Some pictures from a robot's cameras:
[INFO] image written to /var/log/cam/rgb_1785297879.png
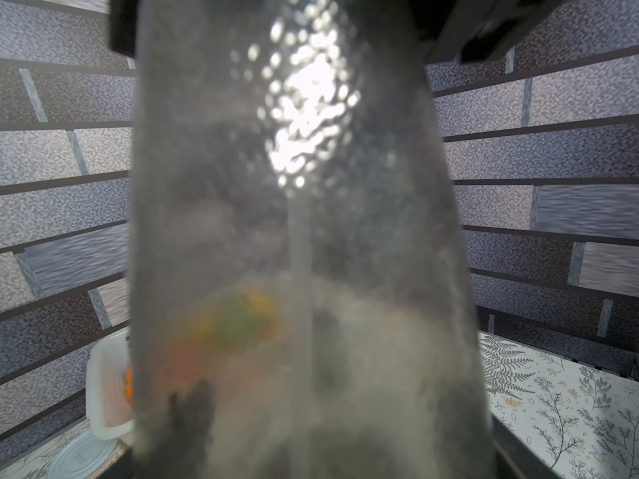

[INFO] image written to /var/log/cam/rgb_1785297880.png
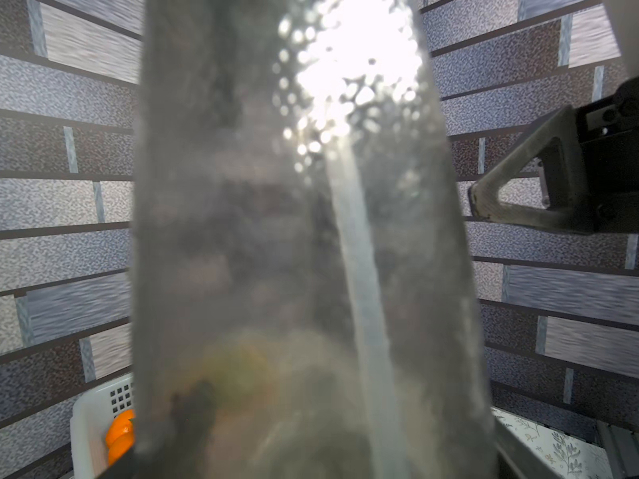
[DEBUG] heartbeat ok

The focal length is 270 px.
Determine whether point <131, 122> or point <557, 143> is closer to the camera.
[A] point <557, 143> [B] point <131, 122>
[A] point <557, 143>
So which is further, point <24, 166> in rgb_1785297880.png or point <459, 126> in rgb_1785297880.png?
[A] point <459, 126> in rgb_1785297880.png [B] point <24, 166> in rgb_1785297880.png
[A] point <459, 126> in rgb_1785297880.png
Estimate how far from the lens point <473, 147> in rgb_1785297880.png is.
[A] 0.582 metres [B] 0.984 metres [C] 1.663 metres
[A] 0.582 metres
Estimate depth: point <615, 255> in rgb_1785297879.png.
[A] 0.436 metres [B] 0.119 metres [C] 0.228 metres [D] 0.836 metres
[A] 0.436 metres
